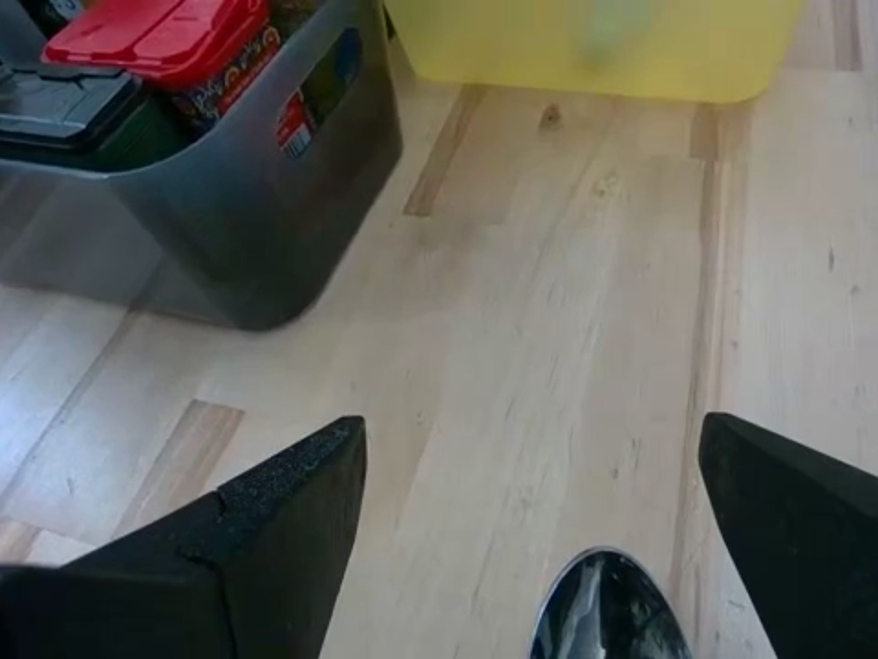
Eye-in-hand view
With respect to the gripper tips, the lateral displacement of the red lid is 4.0 inches to the left.
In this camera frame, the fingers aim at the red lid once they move up.
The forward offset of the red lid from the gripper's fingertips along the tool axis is 3.8 inches.
